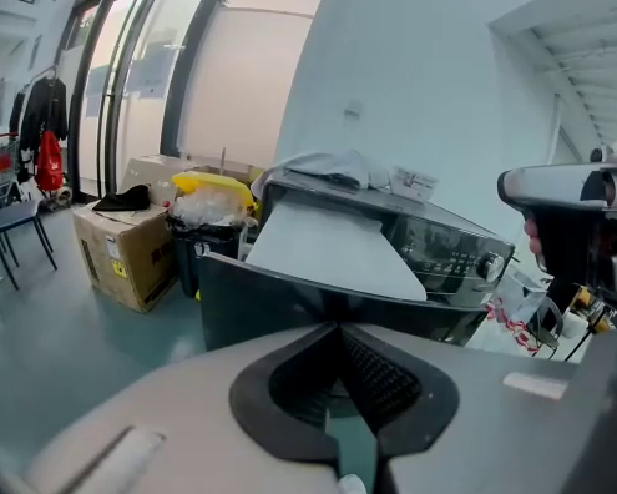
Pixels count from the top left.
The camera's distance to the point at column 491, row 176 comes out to 38.4 inches.
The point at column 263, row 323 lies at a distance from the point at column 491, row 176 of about 68.5 inches.
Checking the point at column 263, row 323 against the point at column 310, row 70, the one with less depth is the point at column 263, row 323.
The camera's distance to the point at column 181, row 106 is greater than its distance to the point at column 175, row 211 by 12.4 inches.
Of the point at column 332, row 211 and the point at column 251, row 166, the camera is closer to the point at column 332, row 211.
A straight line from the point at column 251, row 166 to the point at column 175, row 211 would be 30.0 inches long.
